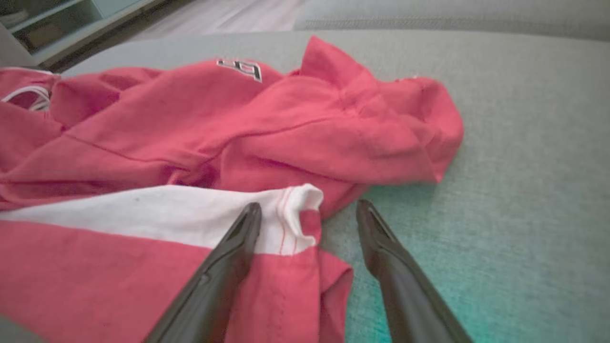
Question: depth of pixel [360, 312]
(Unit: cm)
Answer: 10.7

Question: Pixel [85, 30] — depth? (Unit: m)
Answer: 1.564

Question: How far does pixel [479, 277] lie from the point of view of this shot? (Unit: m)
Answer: 0.109

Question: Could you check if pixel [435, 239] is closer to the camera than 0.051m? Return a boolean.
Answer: false

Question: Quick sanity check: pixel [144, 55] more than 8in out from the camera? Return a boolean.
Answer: true

